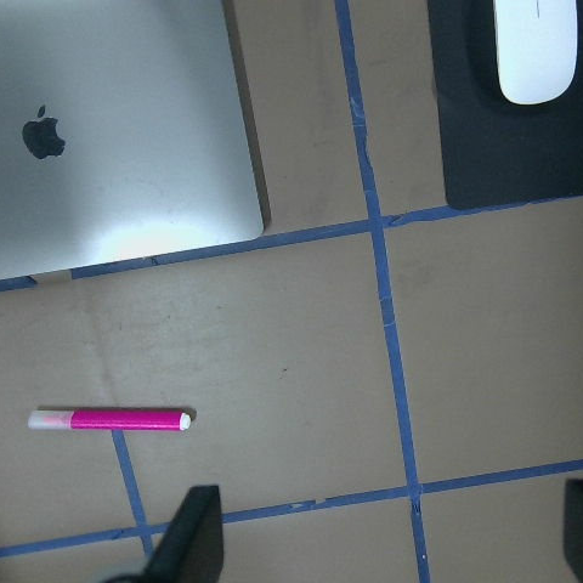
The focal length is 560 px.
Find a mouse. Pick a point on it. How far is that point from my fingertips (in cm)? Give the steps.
Where the fingertips would meet: pixel (388, 494), depth ≈ 16.0 cm
Mouse: pixel (536, 55), depth ≈ 40.8 cm
Forward = object depth − fingertip depth = 40.8 − 16.0 = 24.8 cm
Right of the fingertips ≈ 12.5 cm
Down from the fingertips ≈ -22.8 cm
Total distance = √(forward² + right² + down²) = √(24.8² + 12.5² + (-22.8)²) = 35.9 cm
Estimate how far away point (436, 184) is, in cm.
44.6
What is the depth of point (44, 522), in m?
0.51
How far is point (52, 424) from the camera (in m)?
0.48
